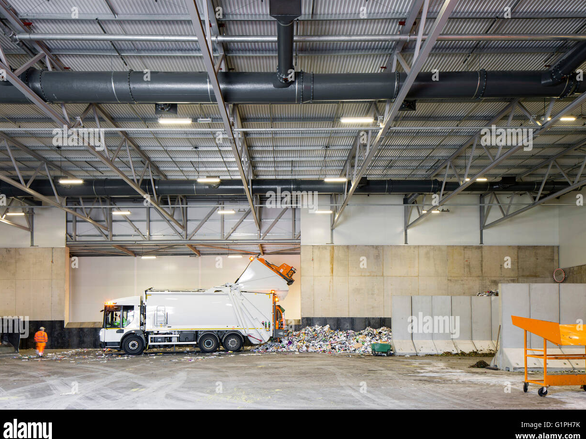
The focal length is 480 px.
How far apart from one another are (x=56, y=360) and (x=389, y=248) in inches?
661

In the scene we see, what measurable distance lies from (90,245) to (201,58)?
58.2ft

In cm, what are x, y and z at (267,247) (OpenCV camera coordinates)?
(-157, 173, 2925)

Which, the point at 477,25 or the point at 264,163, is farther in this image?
the point at 264,163

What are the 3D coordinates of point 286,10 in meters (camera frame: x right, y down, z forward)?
(-0.12, -4.10, 9.39)

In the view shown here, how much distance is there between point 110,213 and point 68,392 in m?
16.7

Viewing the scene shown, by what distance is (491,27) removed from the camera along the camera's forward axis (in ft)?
37.2

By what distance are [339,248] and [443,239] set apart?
566cm

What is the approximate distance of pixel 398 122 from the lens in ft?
55.5

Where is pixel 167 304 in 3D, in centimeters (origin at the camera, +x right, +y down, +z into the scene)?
(-551, 373, 2080)

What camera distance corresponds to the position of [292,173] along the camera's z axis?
76.3 feet

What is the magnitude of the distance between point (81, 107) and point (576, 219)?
23.2m

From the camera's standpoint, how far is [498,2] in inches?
412

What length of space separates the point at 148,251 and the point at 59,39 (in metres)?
20.6

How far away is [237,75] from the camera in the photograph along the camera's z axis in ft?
38.2

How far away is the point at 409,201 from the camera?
85.4ft

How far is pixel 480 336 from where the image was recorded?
20.0m

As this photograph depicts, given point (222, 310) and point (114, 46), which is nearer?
point (114, 46)

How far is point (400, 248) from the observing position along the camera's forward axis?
84.6 feet

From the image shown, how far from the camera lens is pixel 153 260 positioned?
30958 millimetres

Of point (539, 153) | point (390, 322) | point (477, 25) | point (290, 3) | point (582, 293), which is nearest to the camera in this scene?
point (290, 3)

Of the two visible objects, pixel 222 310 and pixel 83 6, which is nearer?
pixel 83 6

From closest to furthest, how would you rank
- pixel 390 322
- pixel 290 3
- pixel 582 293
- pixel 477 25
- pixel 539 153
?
pixel 290 3
pixel 477 25
pixel 582 293
pixel 539 153
pixel 390 322
